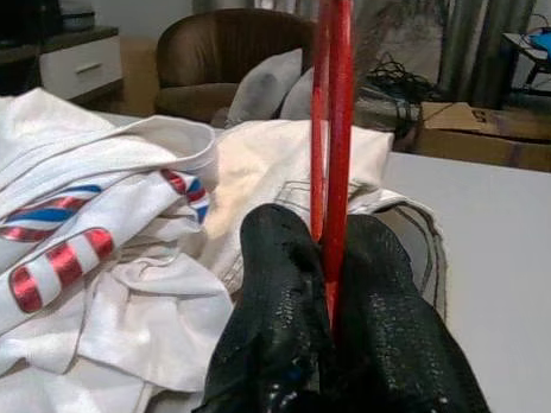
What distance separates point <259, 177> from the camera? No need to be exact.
37cm
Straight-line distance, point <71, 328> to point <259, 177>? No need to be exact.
17cm
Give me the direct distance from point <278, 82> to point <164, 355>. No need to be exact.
108cm
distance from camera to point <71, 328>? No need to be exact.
25cm
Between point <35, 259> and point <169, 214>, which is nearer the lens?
point <35, 259>
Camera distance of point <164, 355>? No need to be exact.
27cm
